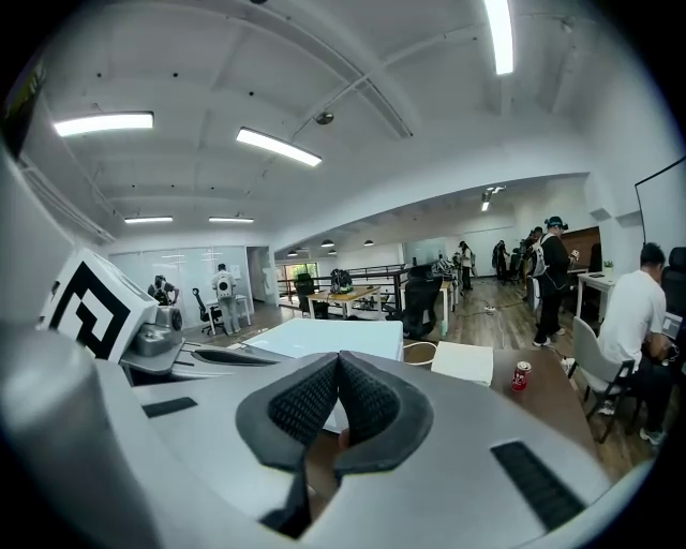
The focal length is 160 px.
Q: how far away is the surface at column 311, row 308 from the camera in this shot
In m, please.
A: 2.877 m
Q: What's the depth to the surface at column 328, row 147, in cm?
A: 270.7 cm
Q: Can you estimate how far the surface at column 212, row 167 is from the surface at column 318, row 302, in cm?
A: 378.3 cm
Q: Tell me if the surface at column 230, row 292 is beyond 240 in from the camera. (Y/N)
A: N
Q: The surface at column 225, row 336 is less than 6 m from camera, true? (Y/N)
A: Y
